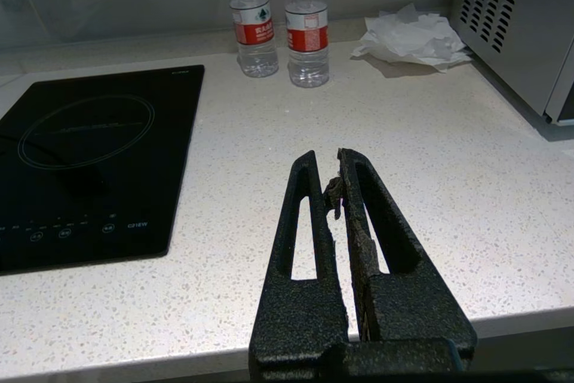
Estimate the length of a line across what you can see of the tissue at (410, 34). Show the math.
Real size ≈ 17.2 cm
Edges: (367, 27), (464, 44)
Size in the image = √((464 - 367)² + (44 - 27)²) = 98 px
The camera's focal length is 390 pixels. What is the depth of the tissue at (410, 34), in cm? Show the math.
Distance = focal length × real size / size in the image = 390 × 17.2 / 98 = 68.4 cm
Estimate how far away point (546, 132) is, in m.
0.50
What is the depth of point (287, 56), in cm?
70.0
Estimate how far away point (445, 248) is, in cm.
37.3
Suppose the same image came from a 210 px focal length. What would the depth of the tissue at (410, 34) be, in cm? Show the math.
Distance = focal length × real size / size in the image = 210 × 17.2 / 98 = 36.9 cm
